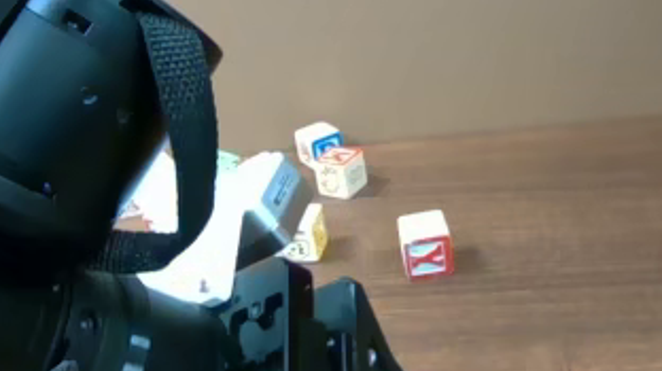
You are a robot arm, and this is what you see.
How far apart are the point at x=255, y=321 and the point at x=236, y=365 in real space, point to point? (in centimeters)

The point at x=236, y=365 lies at a distance from the point at x=255, y=321 of about 1.4 centimeters.

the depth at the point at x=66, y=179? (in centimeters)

The distance between the lens and the point at x=66, y=179 is 16.1 centimeters.

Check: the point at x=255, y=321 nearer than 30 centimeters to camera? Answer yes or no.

Yes

